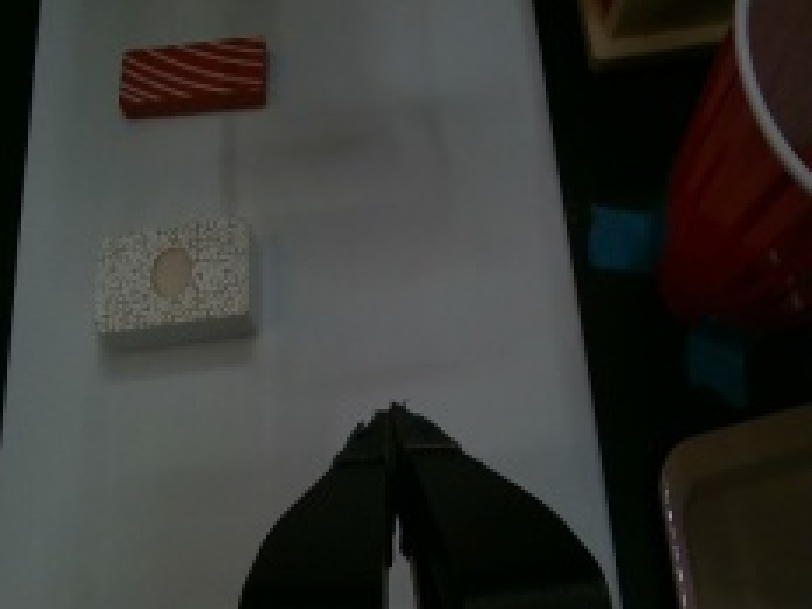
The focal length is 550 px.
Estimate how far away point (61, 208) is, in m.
0.273
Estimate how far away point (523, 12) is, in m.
0.284
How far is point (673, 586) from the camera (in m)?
0.216
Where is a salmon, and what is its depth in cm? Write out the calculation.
Position in the image: (194, 78)
Edge pixels: (122, 86), (268, 70)
Apparent size = sqrt((268 - 122)^2 + (86 - 70)^2) = 147 px
True size: about 7.4 cm
Distance from the camera = focal length * true size / apparent size = 550 * 7.4 / 147 = 27.7 cm
